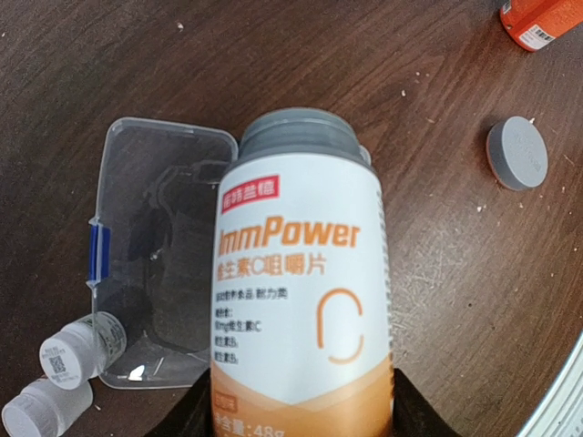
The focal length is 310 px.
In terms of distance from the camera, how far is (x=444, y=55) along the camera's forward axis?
0.602ft

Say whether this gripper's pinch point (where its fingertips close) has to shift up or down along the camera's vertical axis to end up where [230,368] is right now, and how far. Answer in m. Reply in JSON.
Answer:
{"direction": "up", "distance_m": 0.021}

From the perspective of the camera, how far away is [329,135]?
86 mm

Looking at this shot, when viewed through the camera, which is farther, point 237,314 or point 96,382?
point 96,382

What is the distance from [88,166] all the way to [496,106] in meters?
0.283

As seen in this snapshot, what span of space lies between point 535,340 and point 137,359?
285mm

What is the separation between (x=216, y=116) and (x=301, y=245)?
124 mm

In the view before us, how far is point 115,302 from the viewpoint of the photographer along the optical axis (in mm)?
150

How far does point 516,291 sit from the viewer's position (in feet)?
0.600

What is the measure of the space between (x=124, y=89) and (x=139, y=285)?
0.118 metres

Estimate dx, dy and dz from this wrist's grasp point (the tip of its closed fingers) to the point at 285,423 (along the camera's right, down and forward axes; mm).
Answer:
(-4, -11, -37)

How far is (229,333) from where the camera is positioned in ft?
0.220

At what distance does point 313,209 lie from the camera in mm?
71

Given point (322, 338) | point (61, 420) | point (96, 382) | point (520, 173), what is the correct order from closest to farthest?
point (322, 338)
point (61, 420)
point (96, 382)
point (520, 173)

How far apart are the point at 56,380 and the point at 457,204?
0.791 ft

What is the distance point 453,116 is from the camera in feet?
0.594

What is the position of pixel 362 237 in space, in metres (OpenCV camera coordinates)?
(0.015, 0.002, 0.073)

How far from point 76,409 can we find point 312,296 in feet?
0.551

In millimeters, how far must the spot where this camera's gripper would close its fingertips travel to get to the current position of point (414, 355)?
108

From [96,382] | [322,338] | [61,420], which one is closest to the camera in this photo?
[322,338]

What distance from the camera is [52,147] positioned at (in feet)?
0.484

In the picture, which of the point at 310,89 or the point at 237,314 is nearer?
the point at 237,314

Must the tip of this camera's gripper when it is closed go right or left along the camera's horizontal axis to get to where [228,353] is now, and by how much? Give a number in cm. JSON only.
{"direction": "left", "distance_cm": 1.8}

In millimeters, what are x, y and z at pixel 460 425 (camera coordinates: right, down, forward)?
(120, 147, 174)

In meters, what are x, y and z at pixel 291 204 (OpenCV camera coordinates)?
(-0.002, -0.005, 0.072)

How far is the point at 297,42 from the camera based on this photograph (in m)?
0.170

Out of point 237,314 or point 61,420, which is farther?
point 61,420
